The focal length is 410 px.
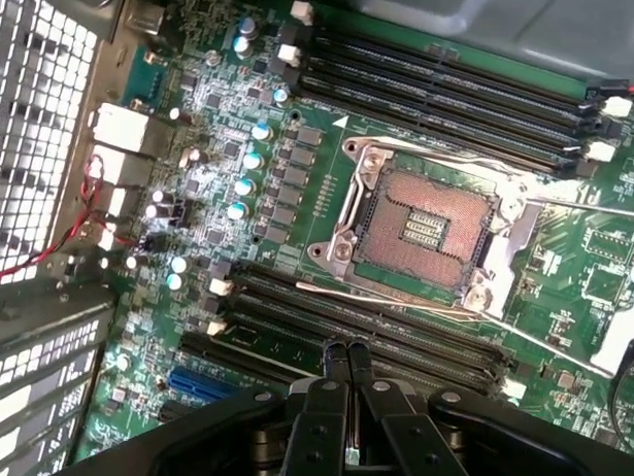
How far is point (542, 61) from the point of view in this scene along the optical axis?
0.19 meters

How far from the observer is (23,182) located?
0.16 metres

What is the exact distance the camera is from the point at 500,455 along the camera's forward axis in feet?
0.29

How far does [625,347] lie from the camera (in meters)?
0.14

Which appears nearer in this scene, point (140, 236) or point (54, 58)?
point (54, 58)

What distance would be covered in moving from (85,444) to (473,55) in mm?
295

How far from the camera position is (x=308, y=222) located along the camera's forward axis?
20.8 cm

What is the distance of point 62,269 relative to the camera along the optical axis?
19.5 cm

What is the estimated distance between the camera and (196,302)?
218 millimetres

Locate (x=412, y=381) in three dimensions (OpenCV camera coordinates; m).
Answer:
(0.049, 0.073, 0.205)

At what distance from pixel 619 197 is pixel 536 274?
0.05m

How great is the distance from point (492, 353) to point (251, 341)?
0.12 metres

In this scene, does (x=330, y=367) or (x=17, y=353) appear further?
(x=17, y=353)

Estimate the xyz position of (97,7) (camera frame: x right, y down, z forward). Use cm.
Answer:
(-9.1, -9.6, 16.7)

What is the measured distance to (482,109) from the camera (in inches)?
7.71

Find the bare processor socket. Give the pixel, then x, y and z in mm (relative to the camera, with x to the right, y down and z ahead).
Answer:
[426, 226], at (54, -6, 202)

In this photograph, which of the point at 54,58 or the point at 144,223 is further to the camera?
the point at 144,223

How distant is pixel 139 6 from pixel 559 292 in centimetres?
24.2
